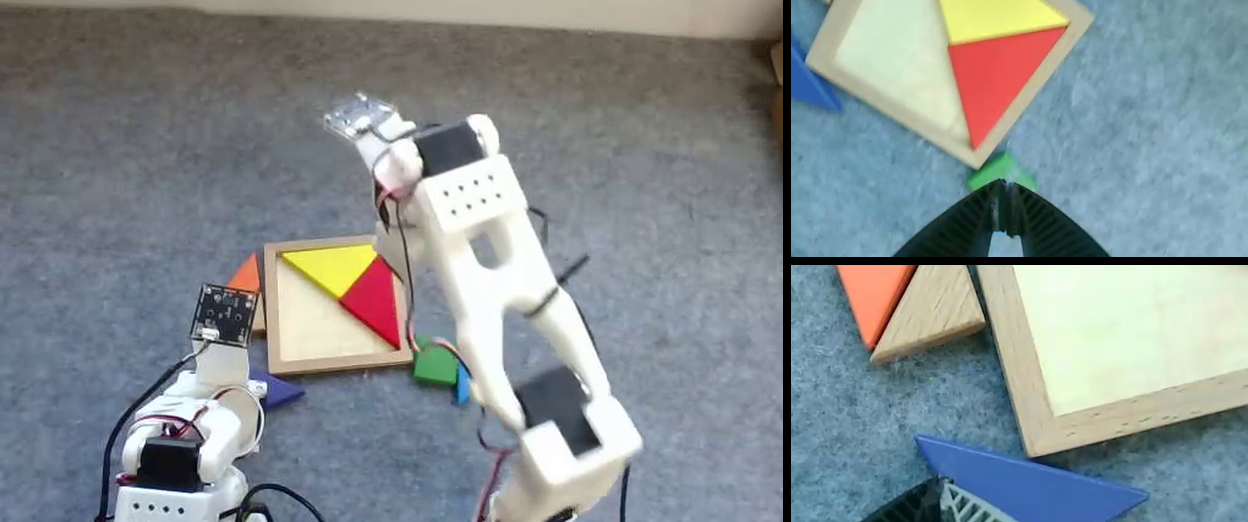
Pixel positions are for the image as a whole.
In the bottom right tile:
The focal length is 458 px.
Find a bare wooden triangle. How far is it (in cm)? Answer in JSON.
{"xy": [932, 306], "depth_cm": 12.7}
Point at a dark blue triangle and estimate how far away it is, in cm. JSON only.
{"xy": [1040, 495], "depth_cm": 12.1}
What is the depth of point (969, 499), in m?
0.114
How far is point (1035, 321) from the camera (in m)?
0.132
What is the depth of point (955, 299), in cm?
12.7
